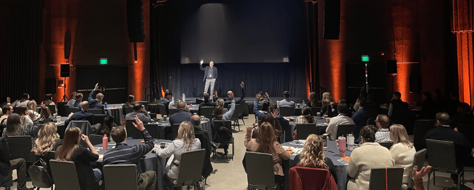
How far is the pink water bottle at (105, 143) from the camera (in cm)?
527.0
